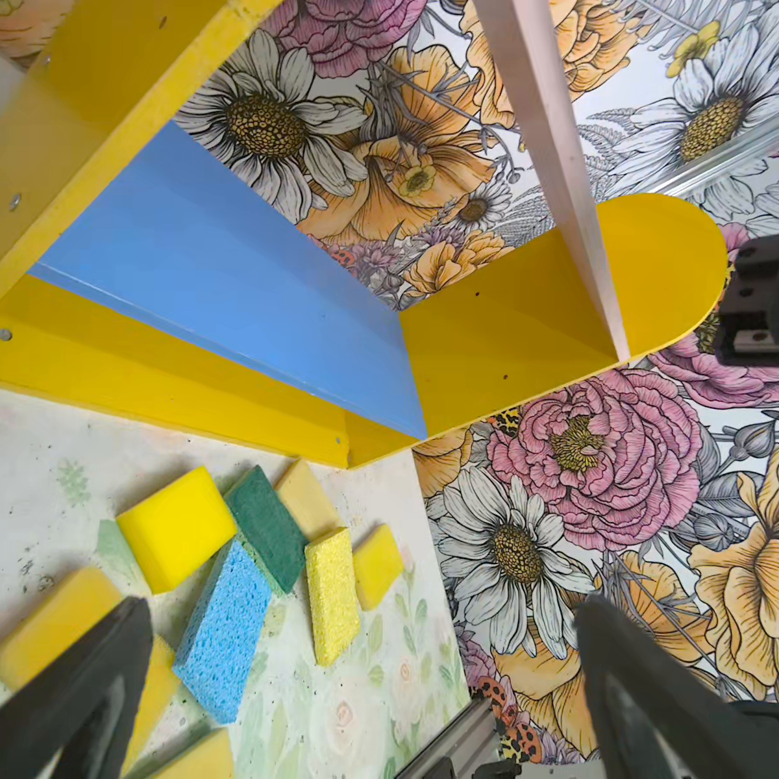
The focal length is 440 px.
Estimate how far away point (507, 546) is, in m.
0.85
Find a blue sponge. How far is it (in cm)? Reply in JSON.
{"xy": [224, 626], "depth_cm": 38.0}
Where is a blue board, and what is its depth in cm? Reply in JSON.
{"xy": [176, 250], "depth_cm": 32.9}
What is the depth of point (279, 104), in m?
0.57
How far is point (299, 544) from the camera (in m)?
0.50
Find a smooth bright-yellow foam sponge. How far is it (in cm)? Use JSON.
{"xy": [181, 526], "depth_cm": 38.2}
